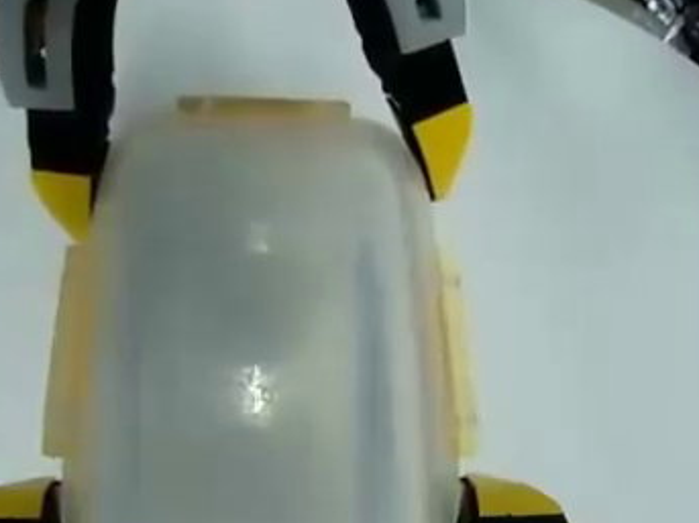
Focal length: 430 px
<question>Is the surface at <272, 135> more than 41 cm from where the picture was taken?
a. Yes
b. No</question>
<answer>b</answer>
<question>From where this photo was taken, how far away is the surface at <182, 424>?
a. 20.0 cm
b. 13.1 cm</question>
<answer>b</answer>
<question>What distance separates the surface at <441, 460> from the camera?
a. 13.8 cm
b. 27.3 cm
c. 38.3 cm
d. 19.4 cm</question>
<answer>a</answer>
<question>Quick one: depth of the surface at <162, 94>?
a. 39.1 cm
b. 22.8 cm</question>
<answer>b</answer>
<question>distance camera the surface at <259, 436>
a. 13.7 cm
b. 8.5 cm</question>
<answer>a</answer>
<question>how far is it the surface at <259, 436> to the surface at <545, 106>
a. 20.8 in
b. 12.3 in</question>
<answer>b</answer>
